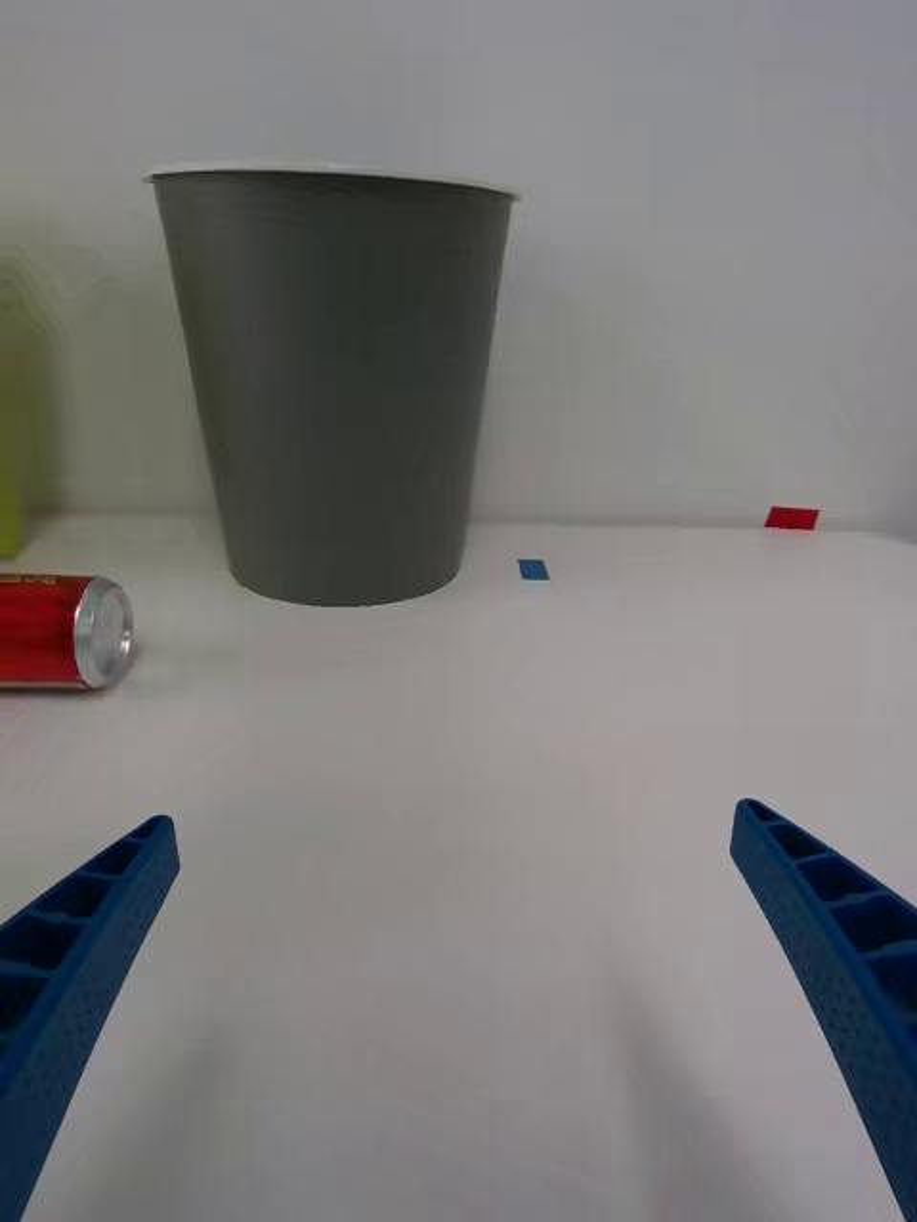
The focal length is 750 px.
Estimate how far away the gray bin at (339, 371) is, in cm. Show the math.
Physical size ≈ 22.6 cm
Opposite edges: (319, 604), (332, 173)
Apparent size = √((332 - 319)² + (604 - 173)²) = 431 px
Distance = focal length × physical size / apparent size = 750 × 22.6 / 431 = 39.3 cm
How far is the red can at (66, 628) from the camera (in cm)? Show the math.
Physical size ≈ 4.9 cm
Opposite edges: (66, 577), (66, 686)
Apparent size = 686 - 577 = 109 px
Distance = focal length × physical size / apparent size = 750 × 4.9 / 109 = 33.7 cm
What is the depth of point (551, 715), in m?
0.35
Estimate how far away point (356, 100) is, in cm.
47.5
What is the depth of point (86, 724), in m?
0.33
